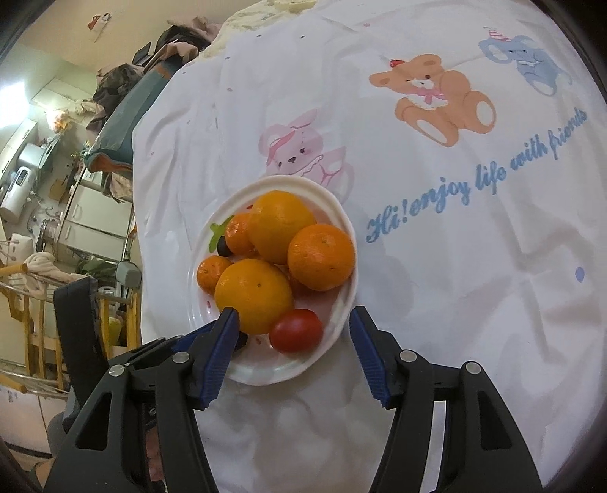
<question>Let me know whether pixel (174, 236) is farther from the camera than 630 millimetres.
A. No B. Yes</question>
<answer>A. No</answer>
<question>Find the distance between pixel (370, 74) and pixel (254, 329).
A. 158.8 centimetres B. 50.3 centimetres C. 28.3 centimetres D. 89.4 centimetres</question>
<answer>C. 28.3 centimetres</answer>
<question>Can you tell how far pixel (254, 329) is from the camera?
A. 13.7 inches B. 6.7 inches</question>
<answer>B. 6.7 inches</answer>
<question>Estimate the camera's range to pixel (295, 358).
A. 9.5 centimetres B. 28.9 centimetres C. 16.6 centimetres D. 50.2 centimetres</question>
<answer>C. 16.6 centimetres</answer>
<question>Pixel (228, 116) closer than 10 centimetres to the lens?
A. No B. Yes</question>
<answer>A. No</answer>
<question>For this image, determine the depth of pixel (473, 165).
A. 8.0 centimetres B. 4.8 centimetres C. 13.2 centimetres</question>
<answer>C. 13.2 centimetres</answer>
